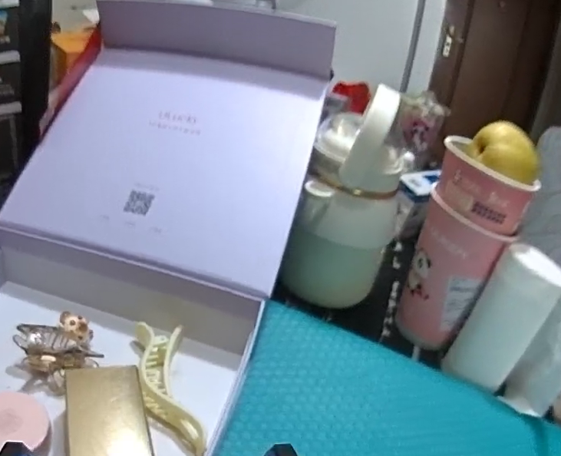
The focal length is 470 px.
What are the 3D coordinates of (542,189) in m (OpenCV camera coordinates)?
(0.461, -0.088, 0.732)

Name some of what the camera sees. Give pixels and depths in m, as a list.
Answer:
- white roll (504, 317): 0.352 m
- cream hair clip (163, 401): 0.262 m
- pink round compact (9, 428): 0.212 m
- gold rectangular case (113, 455): 0.203 m
- mint bottle (343, 232): 0.378 m
- pear (505, 153): 0.326 m

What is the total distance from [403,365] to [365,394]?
5.0cm

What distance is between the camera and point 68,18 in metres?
0.684

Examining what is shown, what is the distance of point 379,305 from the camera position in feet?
1.491

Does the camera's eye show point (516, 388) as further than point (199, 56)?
No

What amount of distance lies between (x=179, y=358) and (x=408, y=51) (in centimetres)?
83.2

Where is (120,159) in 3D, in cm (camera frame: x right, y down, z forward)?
(-12.3, -5.7, 35.8)

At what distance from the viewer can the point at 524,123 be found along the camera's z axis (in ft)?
11.144

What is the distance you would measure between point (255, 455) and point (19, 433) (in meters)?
0.144

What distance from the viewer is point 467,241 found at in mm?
354

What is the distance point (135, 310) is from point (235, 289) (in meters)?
0.082

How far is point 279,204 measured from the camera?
1.136ft

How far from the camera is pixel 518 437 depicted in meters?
0.322

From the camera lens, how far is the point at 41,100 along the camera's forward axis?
1.268 ft

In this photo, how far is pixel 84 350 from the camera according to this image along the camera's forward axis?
281 millimetres

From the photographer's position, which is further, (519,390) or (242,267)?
(519,390)

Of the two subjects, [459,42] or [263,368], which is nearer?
[263,368]
